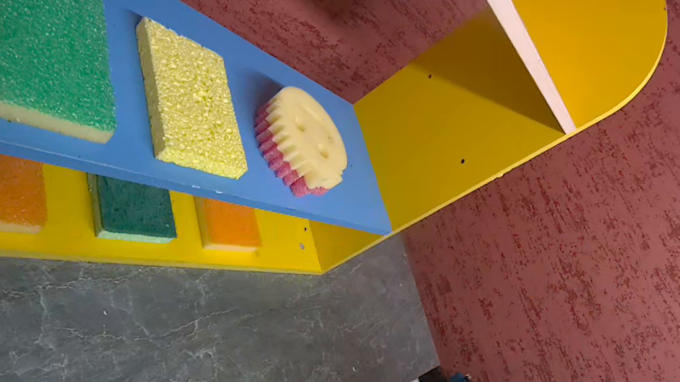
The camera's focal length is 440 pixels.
### Which has the lower depth value, the green sponge at column 41, row 42 or the yellow sponge at column 186, row 77? Use a full sentence.
Of the green sponge at column 41, row 42 and the yellow sponge at column 186, row 77, the shallower in depth is the green sponge.

### Guess the length of the yellow sponge at column 186, row 77. Use a full sentence.
The span of the yellow sponge at column 186, row 77 along its longest direction is 12.1cm.

